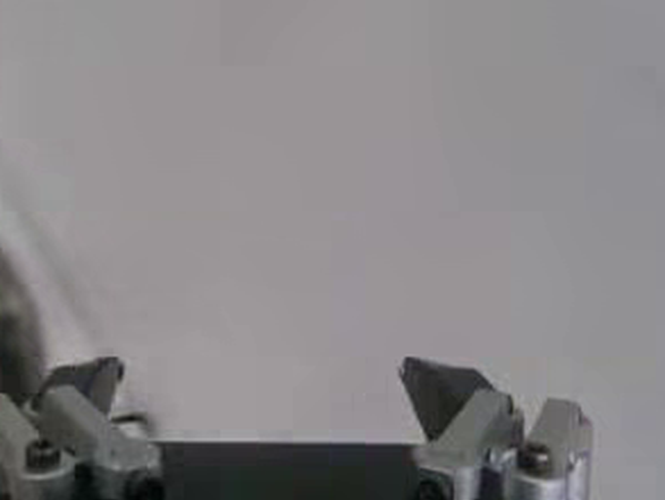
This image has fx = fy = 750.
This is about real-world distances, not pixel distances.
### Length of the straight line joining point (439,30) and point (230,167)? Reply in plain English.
That's roughly 7.6 inches.

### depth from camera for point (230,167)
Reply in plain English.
20.6 inches or so.

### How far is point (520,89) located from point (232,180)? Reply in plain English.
Looks like 9.0 inches.

